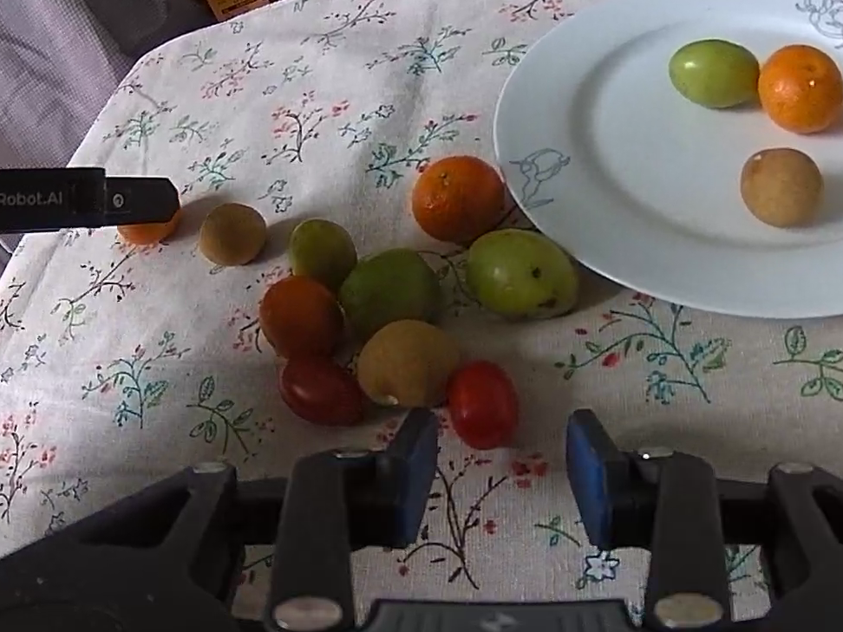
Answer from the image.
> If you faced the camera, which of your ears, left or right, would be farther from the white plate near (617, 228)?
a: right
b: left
a
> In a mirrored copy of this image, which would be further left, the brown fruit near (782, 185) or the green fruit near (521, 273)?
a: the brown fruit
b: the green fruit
a
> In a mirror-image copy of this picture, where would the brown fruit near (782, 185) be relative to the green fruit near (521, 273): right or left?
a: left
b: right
a
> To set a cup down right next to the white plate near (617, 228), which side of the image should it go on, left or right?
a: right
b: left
a
